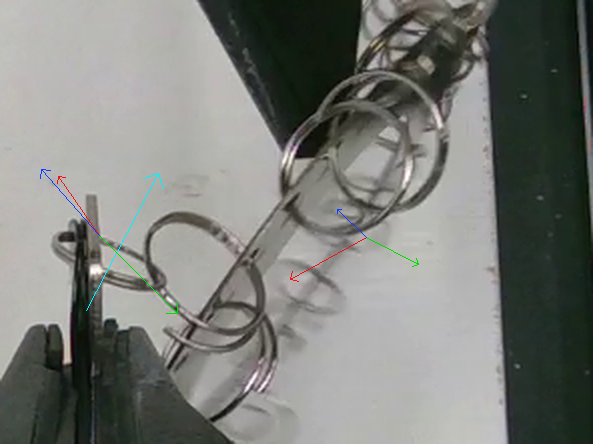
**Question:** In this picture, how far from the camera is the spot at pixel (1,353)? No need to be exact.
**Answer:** 36 cm

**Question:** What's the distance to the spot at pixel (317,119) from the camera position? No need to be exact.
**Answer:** 15 cm

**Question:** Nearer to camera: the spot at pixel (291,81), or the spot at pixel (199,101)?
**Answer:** the spot at pixel (291,81)

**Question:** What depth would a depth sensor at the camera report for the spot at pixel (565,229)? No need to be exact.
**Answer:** 34 cm

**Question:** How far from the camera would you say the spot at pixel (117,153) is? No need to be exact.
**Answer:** 36 cm

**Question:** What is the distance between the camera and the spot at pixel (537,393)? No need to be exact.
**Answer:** 34 cm

